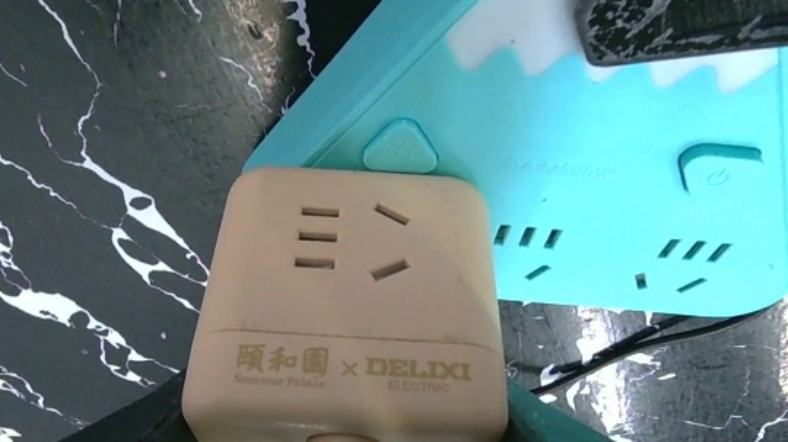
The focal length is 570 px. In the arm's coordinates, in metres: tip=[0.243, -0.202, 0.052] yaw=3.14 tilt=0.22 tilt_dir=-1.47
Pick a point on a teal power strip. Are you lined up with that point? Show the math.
Teal power strip: at (638, 184)
Going straight down, the gripper lands at: (352, 354)
Error right in the picture ≈ 0.063 m
Error up in the picture ≈ 0.048 m
Picture right, in the arm's axes = (cos(yaw), sin(yaw)) = (cos(3.14), sin(3.14)) = (-1.000, 0.002)
Picture up, in the arm's axes = (-sin(yaw), cos(yaw)) = (-0.002, -1.000)
Move = error right × picture right + error up × picture up = 0.063 × (-1.000, 0.002) + 0.048 × (-0.002, -1.000) = (-0.063, -0.048) m
Target = tip + move = (0.243, -0.202) + (-0.063, -0.048) = (0.180, -0.250) m
Distance to move = √((-0.063)² + (-0.048)²) = 0.079 m
Lined up (within 0.02 m)? 0.079 ≥ 0.02, so no
